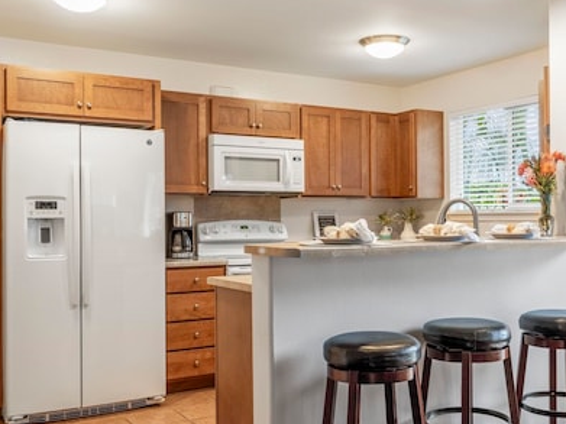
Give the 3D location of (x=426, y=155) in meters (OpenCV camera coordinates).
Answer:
(1.29, -0.51, 5.72)

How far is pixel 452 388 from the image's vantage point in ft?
9.79

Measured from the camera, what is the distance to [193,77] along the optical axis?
17.5ft

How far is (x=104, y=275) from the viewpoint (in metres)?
4.21

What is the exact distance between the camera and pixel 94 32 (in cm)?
452

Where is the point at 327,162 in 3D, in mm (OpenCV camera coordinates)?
(389, -421, 5542)

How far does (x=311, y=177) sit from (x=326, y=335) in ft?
9.57

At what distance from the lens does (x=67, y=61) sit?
16.0ft

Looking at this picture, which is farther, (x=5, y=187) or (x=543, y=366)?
(x=5, y=187)

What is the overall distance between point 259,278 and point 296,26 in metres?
2.23

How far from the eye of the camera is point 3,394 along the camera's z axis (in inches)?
160

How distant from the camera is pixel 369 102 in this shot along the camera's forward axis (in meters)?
6.15

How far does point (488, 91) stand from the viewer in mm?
5257

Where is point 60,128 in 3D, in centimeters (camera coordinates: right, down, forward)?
(-135, -51, 411)

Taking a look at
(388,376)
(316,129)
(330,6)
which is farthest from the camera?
(316,129)

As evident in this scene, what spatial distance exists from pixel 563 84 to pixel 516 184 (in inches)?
67.3

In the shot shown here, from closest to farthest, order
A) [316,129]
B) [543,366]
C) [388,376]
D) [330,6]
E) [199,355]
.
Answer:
1. [388,376]
2. [543,366]
3. [330,6]
4. [199,355]
5. [316,129]

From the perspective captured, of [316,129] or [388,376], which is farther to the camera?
[316,129]

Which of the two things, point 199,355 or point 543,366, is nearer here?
point 543,366

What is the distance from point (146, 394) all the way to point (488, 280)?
7.85 feet

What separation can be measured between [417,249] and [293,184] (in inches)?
105

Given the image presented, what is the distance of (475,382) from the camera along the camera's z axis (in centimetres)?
306

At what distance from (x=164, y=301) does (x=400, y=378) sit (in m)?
2.42
